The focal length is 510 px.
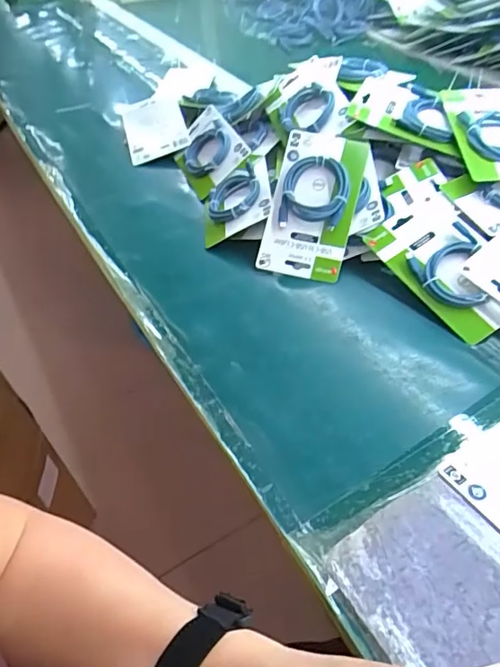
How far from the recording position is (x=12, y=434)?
2.908ft

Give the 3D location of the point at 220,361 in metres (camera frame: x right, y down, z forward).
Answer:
(-0.030, 0.028, 0.523)

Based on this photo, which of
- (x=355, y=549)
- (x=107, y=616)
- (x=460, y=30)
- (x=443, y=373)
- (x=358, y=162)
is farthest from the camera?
(x=460, y=30)

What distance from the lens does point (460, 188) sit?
0.612 metres

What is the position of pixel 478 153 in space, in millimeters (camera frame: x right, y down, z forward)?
(264, -208, 598)

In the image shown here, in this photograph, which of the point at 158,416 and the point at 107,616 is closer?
the point at 107,616

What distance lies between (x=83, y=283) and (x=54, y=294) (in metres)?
0.177

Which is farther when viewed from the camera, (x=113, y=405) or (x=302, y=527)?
(x=113, y=405)

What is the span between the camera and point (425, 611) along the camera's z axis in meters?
0.347

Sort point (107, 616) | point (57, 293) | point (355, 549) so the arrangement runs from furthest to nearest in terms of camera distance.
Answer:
point (57, 293), point (355, 549), point (107, 616)

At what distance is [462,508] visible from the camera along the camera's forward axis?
1.305ft

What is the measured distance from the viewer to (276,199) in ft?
2.092

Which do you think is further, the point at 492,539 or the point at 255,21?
the point at 255,21

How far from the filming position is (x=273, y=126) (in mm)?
756

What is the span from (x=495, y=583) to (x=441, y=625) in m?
0.052

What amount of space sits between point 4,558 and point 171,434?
1.459 meters

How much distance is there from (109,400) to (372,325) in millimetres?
1423

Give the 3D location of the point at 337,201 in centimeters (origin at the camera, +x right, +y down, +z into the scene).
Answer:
(10.2, -15.4, 60.4)

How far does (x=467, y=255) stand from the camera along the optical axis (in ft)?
1.845

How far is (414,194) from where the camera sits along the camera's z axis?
62.7cm

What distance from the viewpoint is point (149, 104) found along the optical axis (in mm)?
937

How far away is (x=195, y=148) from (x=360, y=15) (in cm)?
79.2

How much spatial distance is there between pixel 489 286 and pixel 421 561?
0.977ft
